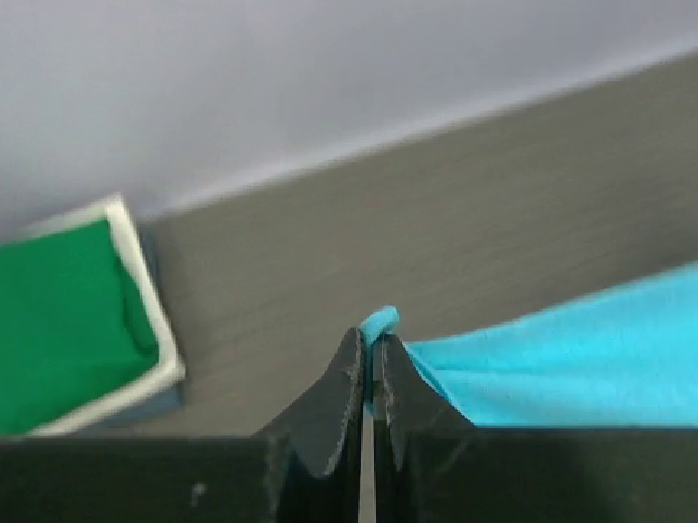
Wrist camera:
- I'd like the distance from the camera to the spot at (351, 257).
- Around 651 mm.
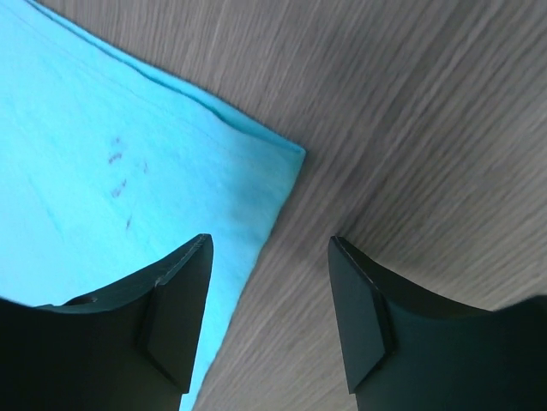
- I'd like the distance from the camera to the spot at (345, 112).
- Around 129 mm.
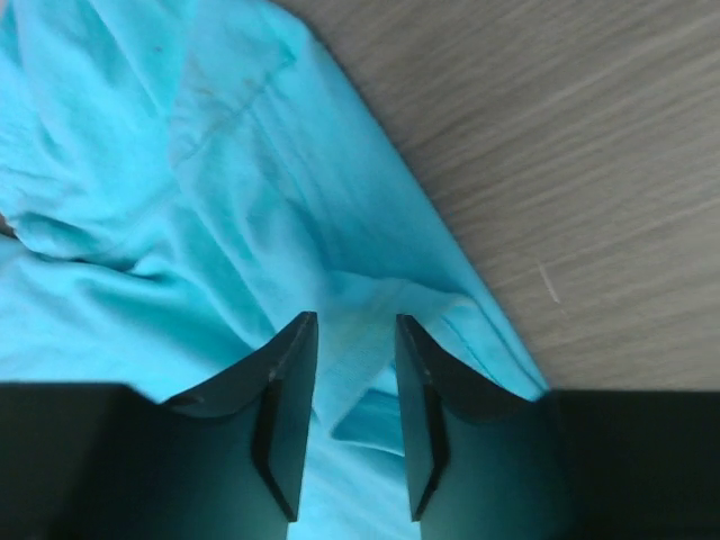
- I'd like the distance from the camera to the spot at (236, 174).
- Around 172 mm.
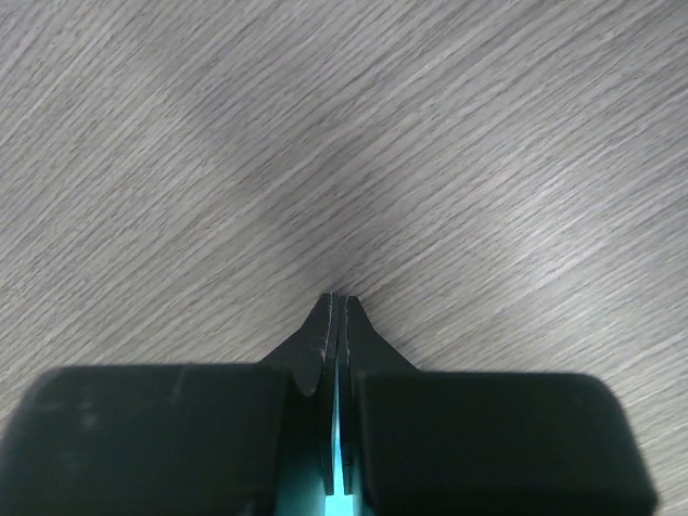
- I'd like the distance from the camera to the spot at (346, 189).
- Around 143 mm.
